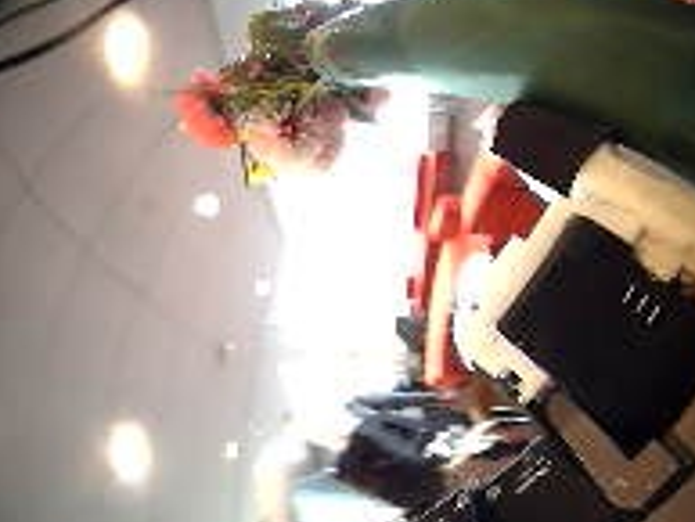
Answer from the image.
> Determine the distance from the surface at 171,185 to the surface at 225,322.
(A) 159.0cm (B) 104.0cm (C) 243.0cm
A
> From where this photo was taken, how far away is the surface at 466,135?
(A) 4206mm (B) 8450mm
A
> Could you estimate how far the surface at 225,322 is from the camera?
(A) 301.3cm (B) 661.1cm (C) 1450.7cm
A
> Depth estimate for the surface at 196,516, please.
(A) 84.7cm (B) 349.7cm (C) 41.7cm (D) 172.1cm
D
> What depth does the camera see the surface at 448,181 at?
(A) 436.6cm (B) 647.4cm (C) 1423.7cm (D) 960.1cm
A
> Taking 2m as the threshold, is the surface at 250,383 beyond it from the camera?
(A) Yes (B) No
A
